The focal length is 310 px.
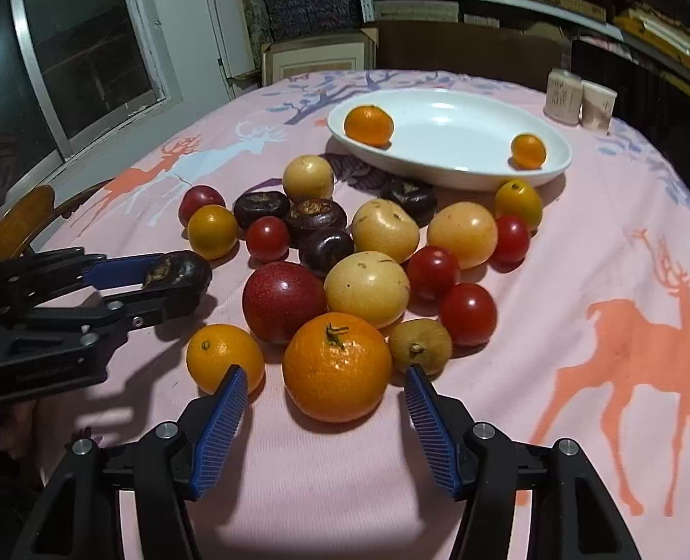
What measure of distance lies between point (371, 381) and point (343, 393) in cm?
1.1

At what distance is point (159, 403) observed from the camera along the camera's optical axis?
0.14 metres

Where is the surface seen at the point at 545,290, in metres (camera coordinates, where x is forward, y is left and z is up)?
(0.159, -0.122, -0.005)

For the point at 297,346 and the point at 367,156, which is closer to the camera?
the point at 297,346

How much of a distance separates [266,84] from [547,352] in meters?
1.78

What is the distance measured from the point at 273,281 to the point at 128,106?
58.83 inches

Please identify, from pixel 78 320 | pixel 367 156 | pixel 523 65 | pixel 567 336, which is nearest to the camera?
pixel 78 320

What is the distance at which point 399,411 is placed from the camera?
0.13 meters

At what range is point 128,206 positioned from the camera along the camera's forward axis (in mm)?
296

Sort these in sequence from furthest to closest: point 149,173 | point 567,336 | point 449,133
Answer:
point 149,173, point 449,133, point 567,336

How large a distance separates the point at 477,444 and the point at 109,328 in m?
0.14

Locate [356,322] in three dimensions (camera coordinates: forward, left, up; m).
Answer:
(0.122, -0.004, -0.017)

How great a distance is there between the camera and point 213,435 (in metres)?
0.07

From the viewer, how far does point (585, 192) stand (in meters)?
0.23

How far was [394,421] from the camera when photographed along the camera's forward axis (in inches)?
4.85

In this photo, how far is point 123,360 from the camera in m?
0.15

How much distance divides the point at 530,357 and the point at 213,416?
0.14m

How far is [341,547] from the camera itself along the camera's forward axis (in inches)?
3.37

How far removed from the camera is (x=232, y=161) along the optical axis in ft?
1.05

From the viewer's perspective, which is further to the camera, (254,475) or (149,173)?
(149,173)

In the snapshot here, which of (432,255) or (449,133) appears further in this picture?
(449,133)

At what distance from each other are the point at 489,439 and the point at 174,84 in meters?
1.63

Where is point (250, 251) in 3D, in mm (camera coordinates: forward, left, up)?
(192, 61, 19)
